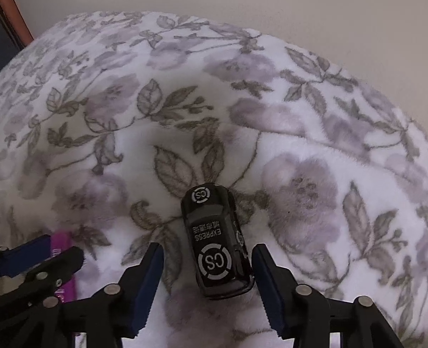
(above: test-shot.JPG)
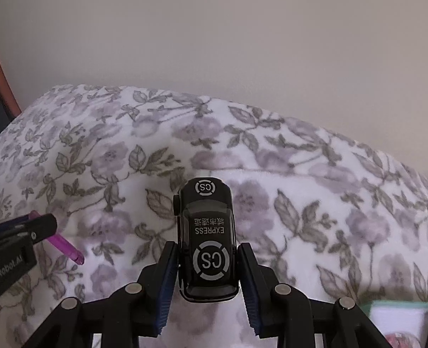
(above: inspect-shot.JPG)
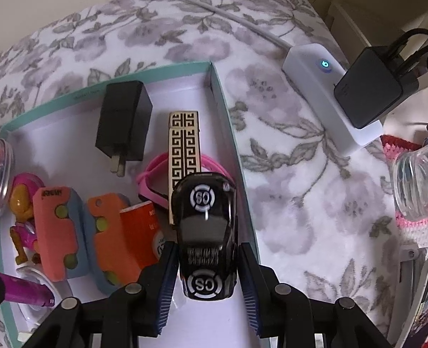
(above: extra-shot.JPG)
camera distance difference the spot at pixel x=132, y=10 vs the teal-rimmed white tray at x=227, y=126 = 77 mm.
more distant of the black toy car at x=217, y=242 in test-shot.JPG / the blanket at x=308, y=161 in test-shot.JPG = The blanket.
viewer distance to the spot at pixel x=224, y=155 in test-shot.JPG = 164 mm.
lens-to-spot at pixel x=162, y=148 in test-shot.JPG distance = 169 mm.
